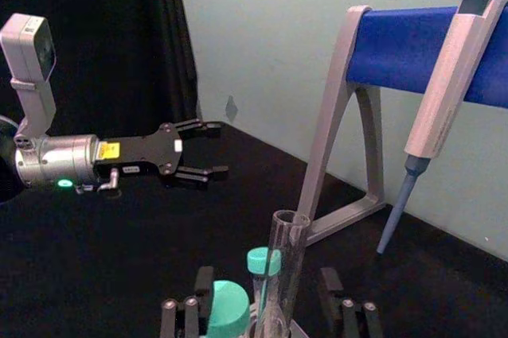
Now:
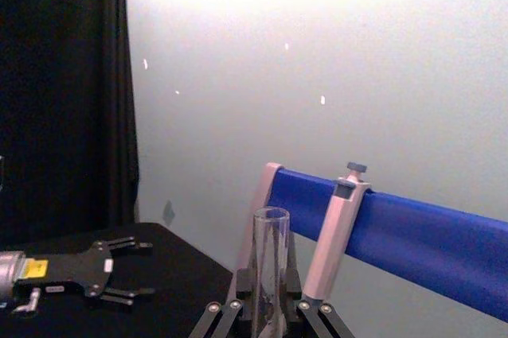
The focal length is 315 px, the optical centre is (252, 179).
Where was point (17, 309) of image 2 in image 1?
[101, 187]
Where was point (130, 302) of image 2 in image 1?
[205, 179]
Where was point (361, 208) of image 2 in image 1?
[496, 30]
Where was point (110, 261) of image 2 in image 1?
[179, 141]
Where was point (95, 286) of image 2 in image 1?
[169, 165]
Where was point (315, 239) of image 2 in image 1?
[421, 91]
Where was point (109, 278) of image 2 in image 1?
[181, 158]
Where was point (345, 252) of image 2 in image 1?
[465, 99]
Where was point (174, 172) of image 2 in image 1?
[233, 61]
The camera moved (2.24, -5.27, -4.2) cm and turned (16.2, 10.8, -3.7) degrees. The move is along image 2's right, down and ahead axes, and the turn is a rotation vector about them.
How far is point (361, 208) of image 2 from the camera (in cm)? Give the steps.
Same point in image 1: (496, 30)
Lens distortion: small
Corrected for the turn = (496, 30) rotated by (-16.2, -10.8, 3.7) degrees = (403, 150)
Disparity in y = 150 - 208 = -58 px
Pixels from centre = 150 - 179 = -29 px
Depth = (focal length * move down - pixels from centre * move ahead) / disparity = (315 * (-5.27) - (-29) * (-4.2)) / (-58) = (-1660.05 - 121.8) / (-58) = -1781.85 / (-58) = 30.7 cm
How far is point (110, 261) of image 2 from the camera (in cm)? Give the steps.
Same point in image 1: (179, 141)
Lens distortion: small
Corrected for the turn = (179, 141) rotated by (-16.2, -10.8, 3.7) degrees = (112, 224)
Disparity in y = 224 - 261 = -37 px
Pixels from centre = 224 - 179 = 45 px
Depth = (focal length * move down - pixels from centre * move ahead) / disparity = (315 * (-5.27) - 45 * (-4.2)) / (-37) = (-1660.05 - (-189)) / (-37) = -1471.05 / (-37) = 39.8 cm
